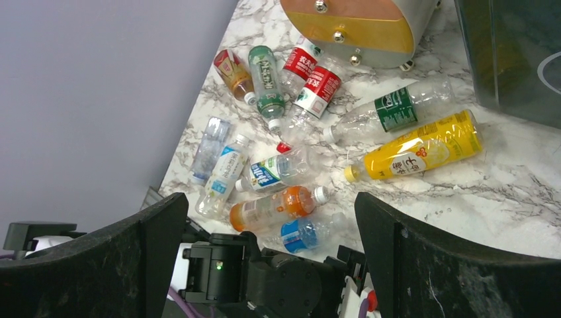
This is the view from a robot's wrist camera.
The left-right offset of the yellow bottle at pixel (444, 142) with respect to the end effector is 245 millimeters to the right.
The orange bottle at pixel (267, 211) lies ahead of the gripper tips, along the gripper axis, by 205 millimeters.
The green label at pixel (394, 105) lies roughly 393 millimeters from the fingertips.
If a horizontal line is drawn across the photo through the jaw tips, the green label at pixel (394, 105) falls above it.
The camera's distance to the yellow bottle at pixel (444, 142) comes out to 414 millimeters.
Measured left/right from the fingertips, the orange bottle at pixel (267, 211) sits 20 millimeters to the left.
